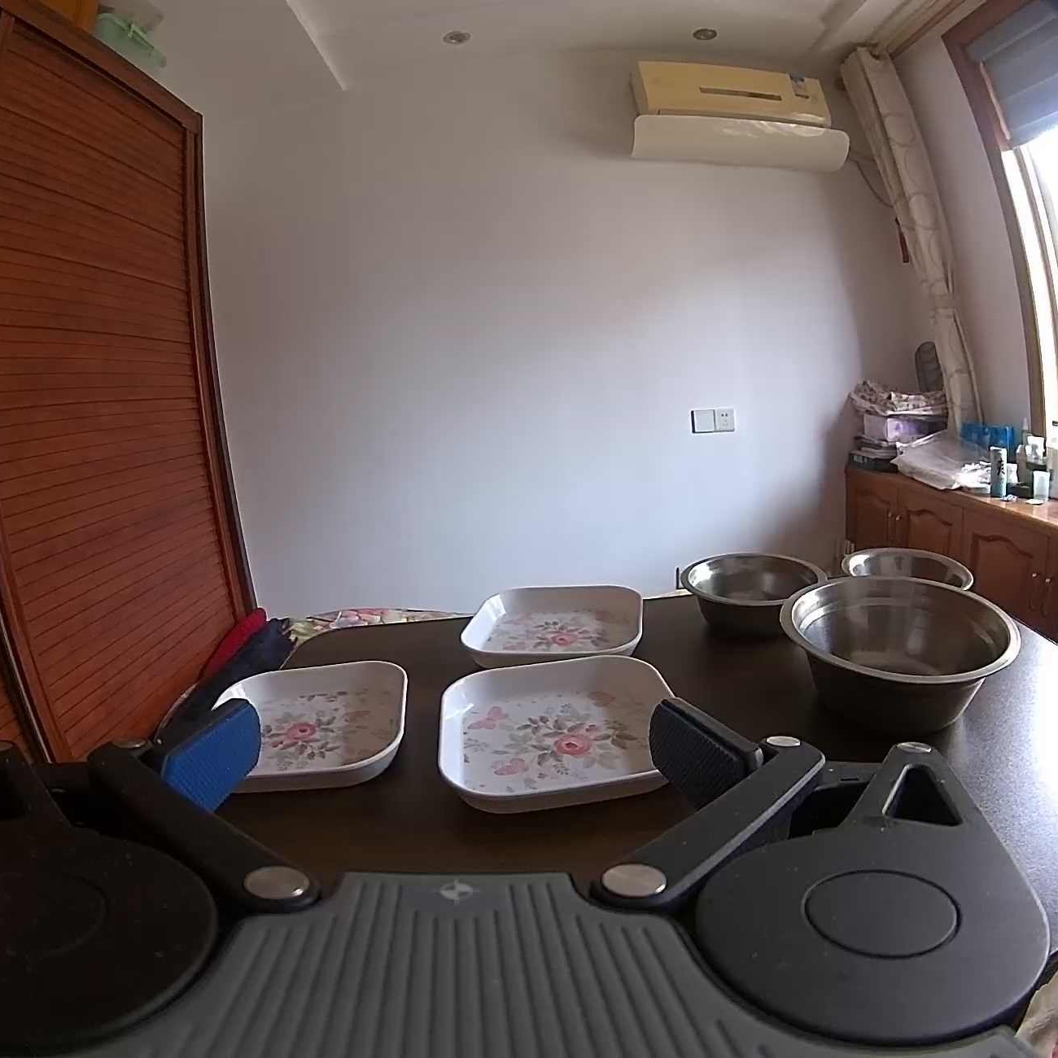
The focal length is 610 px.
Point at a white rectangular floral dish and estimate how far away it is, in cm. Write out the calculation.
Position in the image: (518, 626)
Edges: (463, 631), (641, 615)
Size in pixels = √((641 − 463)² + (631 − 615)²) = 179 px
Real size ≈ 16.0 cm
Distance from the camera = focal length × real size ÷ size in pixels = 610 × 16.0 ÷ 179 = 54.5 cm
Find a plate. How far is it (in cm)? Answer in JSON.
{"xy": [329, 721], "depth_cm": 43.4}
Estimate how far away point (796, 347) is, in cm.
198.0
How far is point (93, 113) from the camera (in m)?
0.730
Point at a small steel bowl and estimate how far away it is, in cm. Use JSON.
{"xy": [880, 560], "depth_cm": 48.2}
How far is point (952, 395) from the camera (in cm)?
156.2
